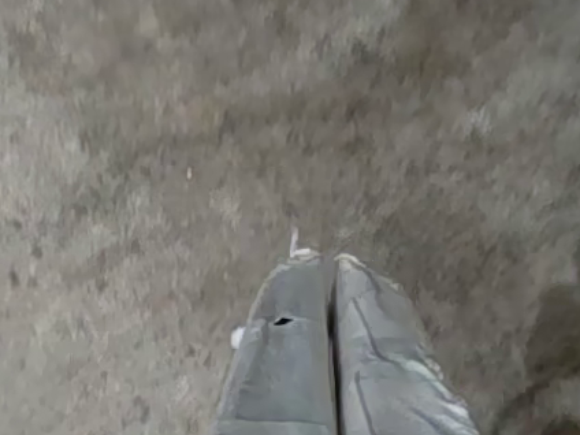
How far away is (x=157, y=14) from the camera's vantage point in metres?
0.531

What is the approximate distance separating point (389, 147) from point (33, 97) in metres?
0.211

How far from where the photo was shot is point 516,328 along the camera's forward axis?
54.3 centimetres

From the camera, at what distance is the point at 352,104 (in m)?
0.537

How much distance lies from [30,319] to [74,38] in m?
0.167

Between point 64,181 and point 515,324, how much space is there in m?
0.284

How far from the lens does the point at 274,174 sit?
1.753 ft

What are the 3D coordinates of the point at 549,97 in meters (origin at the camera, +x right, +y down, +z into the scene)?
(0.151, -0.068, 0.544)

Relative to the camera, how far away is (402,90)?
1.770ft

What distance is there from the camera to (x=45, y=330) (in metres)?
0.525

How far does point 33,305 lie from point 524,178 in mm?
303

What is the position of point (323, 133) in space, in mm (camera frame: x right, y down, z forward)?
(19, -48, 536)

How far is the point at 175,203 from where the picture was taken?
0.531 meters

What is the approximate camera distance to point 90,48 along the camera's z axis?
529mm

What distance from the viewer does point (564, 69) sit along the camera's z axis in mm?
545

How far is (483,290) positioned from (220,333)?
0.527 ft

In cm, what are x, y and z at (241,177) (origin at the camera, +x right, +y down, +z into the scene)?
(-3.0, -2.2, 53.3)
